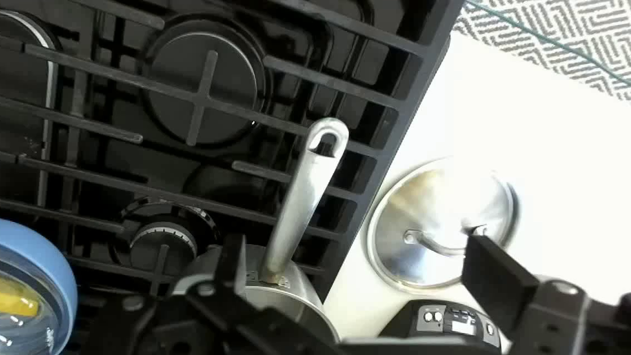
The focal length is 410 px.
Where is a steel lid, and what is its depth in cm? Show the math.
Position in the image: (449, 203)
Edges: (376, 270), (498, 177)
Apparent size = sqrt((498 - 376)**2 + (270 - 177)**2) = 153 px
Physical size ~ 17.5 cm
Depth = focal length * physical size / apparent size = 410 * 17.5 / 153 = 46.9 cm
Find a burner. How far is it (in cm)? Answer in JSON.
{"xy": [205, 53], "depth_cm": 38.0}
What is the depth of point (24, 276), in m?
0.356
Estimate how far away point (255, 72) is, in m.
0.400
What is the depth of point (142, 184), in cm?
40.0
